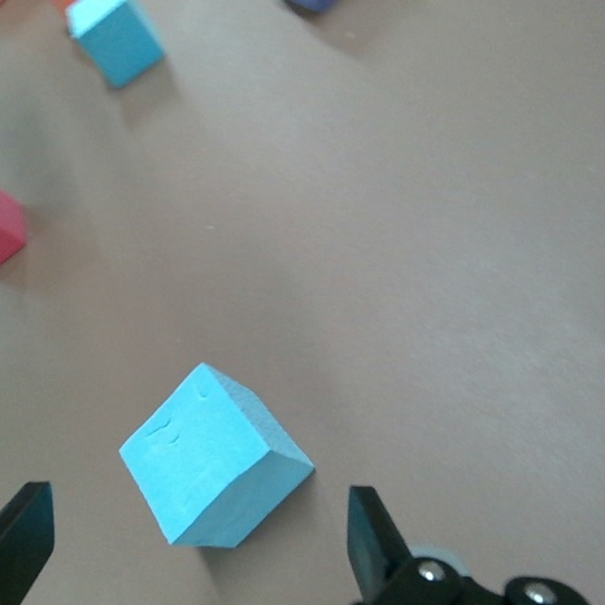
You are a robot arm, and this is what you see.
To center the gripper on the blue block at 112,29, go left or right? left
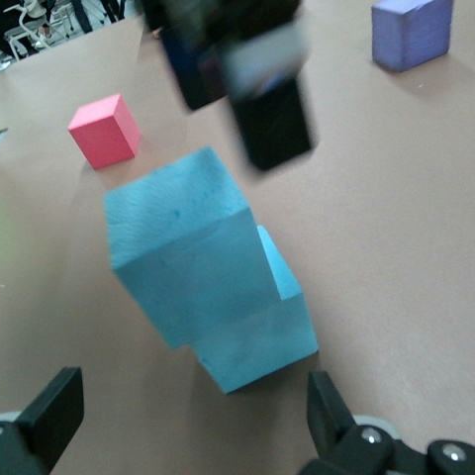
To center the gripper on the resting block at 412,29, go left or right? right
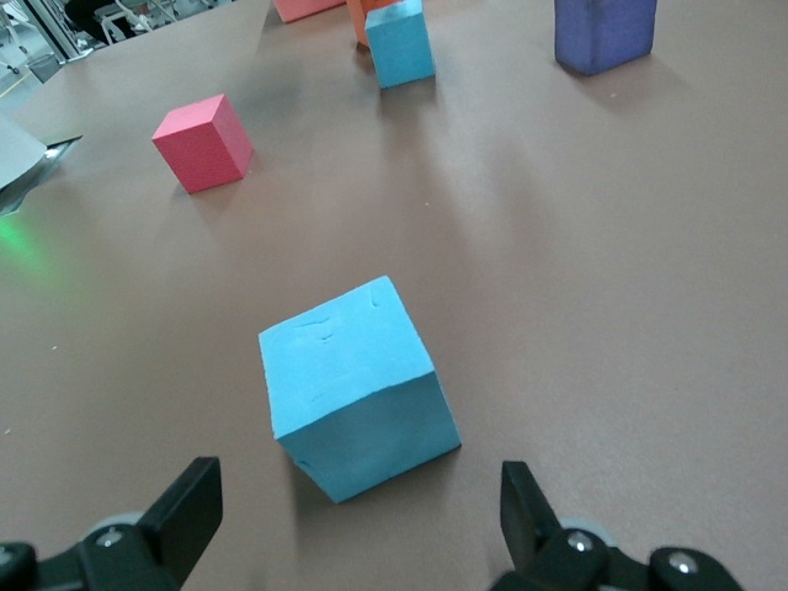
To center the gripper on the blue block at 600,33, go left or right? right
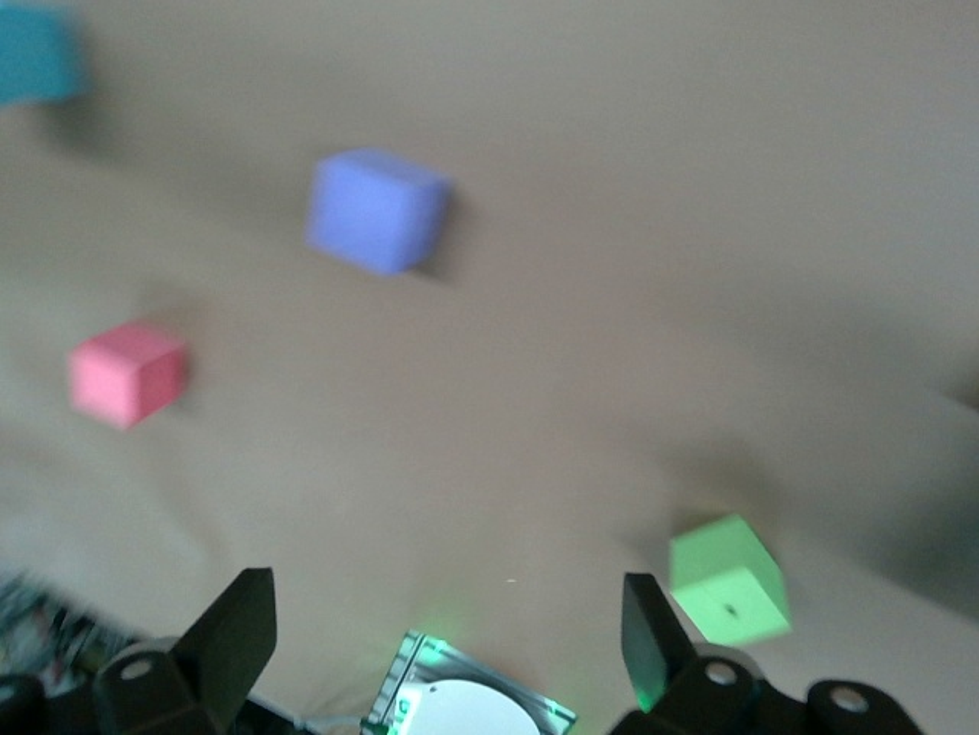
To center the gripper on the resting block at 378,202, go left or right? left
